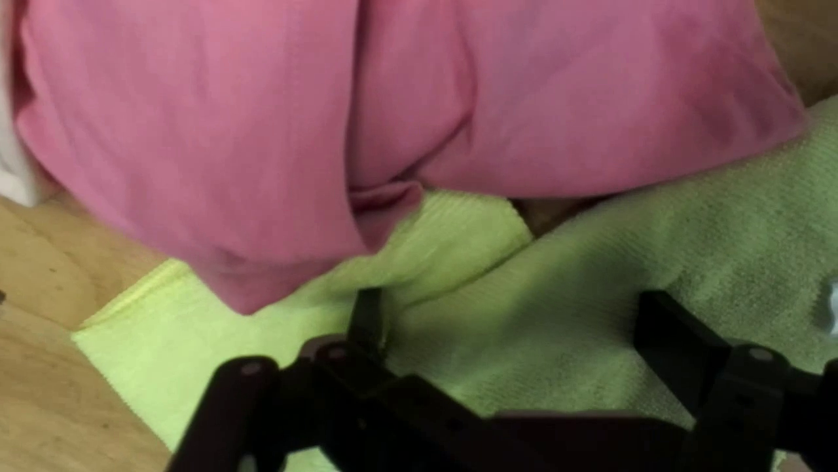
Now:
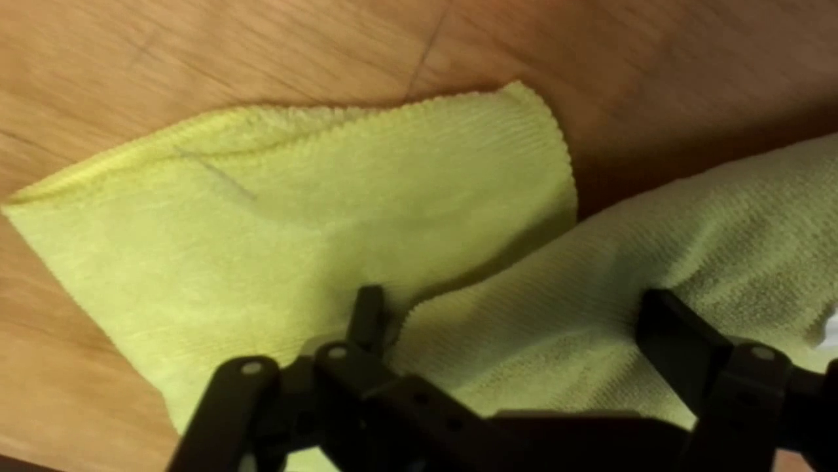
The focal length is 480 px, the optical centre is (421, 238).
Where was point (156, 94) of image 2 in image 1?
hidden
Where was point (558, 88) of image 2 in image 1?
hidden
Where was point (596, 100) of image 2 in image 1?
hidden
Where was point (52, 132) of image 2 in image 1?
hidden
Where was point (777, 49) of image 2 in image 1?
out of view
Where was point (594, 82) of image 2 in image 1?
hidden
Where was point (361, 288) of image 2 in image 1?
on the gripper
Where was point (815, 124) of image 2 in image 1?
out of view
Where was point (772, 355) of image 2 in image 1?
on the gripper
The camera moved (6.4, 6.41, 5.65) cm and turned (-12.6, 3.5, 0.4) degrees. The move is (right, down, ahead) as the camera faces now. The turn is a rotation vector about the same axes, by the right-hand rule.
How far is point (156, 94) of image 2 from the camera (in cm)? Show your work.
In image 1: hidden, so can't triangulate
Estimated depth ≈ 13.6 cm
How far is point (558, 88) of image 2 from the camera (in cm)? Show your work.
In image 1: hidden, so can't triangulate
Estimated depth ≈ 13.5 cm
